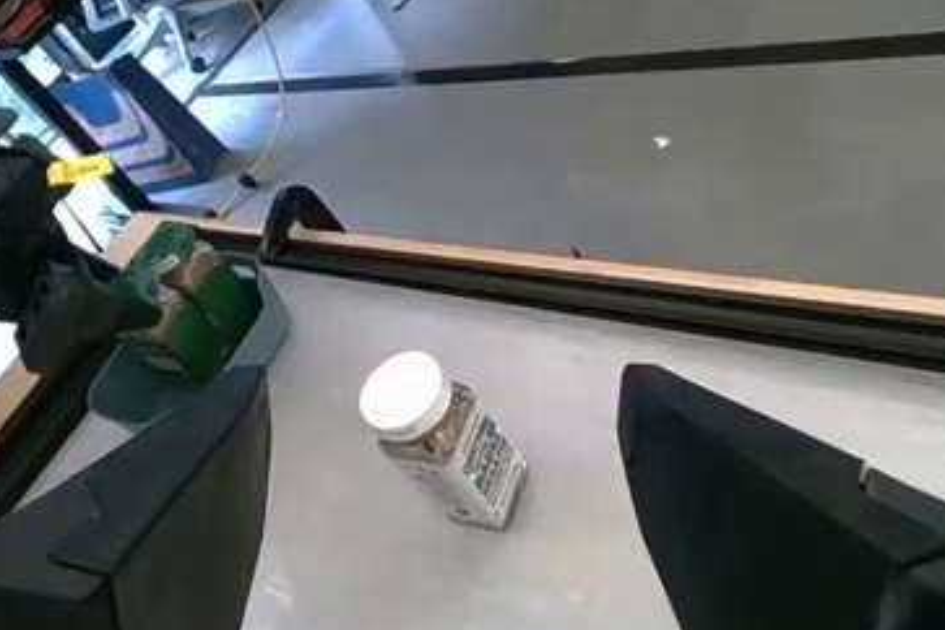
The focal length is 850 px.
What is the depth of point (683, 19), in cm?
225.4
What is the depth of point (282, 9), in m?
3.79
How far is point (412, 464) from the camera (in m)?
0.42
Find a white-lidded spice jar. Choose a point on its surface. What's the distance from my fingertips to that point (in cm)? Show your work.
Where the fingertips would meet: at (456, 398), depth: about 10.9 cm
White-lidded spice jar: at (443, 443), depth: about 40.7 cm
Forward = object depth - fingertip depth = 40.7 - 10.9 = 29.8 cm
Right of the fingertips: about 2.3 cm
Down from the fingertips: about 7.3 cm
Distance = sqrt(forward^2 + right^2 + down^2) = sqrt(29.8^2 + 2.3^2 + 7.3^2) = 30.8 cm
